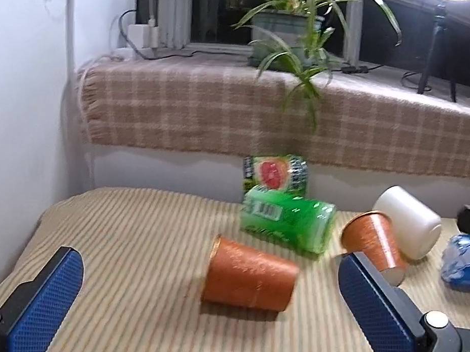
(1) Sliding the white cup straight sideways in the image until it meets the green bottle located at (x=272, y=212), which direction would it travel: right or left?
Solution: Left
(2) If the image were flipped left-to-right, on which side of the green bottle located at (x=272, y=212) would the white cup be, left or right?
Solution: Left
